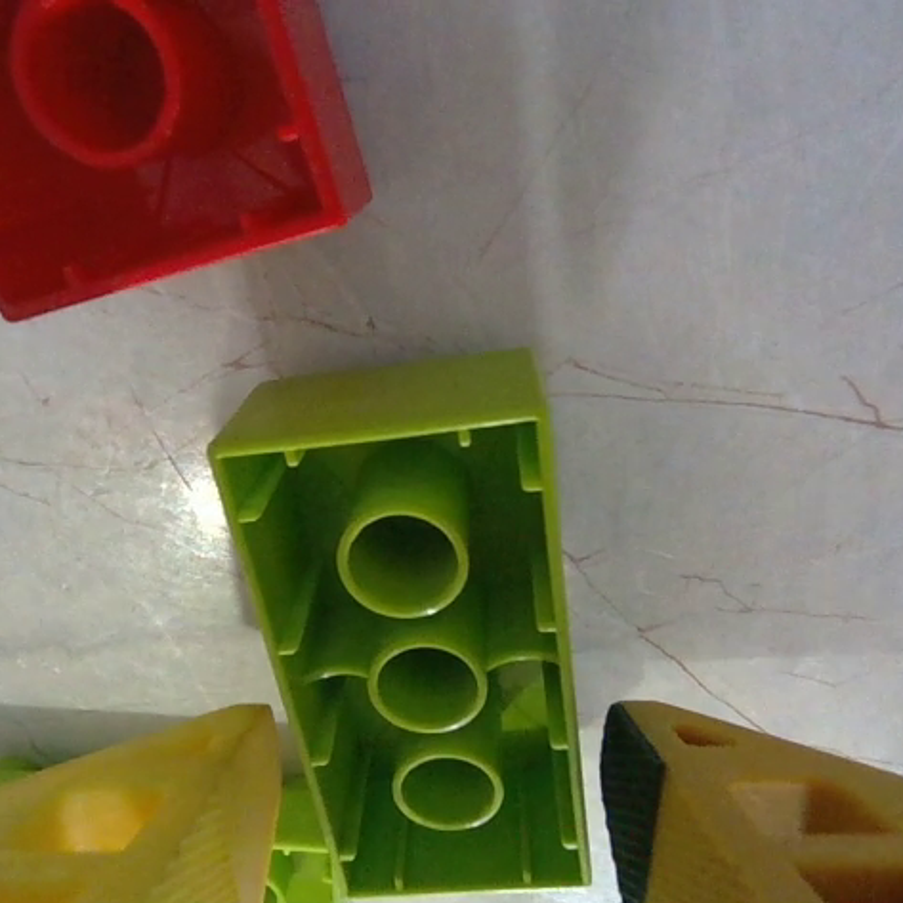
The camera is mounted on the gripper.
Q: If a strip of tape covers one side edge of the picture far enough to hide the green lego at (390, 495) but not the red lego at (115, 144), which edge is it on: right or left?
A: Right.
Q: If we keep only the pixel columns to the right of the red lego at (115, 144)'s center, is the green lego at (390, 495)'s center kept?
A: Yes.
